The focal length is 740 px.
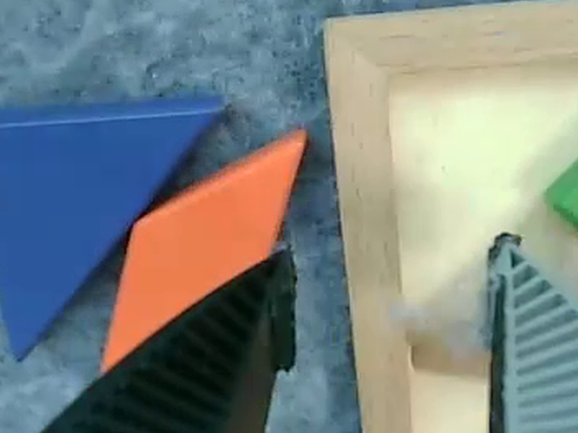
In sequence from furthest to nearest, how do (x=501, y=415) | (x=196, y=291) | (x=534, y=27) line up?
(x=196, y=291), (x=534, y=27), (x=501, y=415)

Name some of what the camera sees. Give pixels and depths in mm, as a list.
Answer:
- dark blue triangle (58,181): 131 mm
- orange parallelogram (206,245): 133 mm

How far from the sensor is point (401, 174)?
131 mm

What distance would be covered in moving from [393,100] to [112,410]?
0.067m

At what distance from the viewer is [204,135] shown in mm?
135

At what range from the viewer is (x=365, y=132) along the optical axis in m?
0.126

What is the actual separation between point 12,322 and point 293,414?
2.24 inches

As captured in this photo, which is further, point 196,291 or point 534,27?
point 196,291

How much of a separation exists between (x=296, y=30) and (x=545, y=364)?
0.223 feet

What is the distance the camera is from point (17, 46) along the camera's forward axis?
132 mm

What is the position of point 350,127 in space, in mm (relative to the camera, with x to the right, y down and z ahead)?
(10, -15, 125)

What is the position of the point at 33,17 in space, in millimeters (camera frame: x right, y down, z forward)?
(-44, -35, 130)

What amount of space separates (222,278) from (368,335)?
1.15 inches

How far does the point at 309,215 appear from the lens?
138 mm

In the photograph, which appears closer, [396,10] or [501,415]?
[501,415]

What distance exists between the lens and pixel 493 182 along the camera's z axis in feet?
0.427

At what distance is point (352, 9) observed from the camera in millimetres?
124

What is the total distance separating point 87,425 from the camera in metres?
0.092
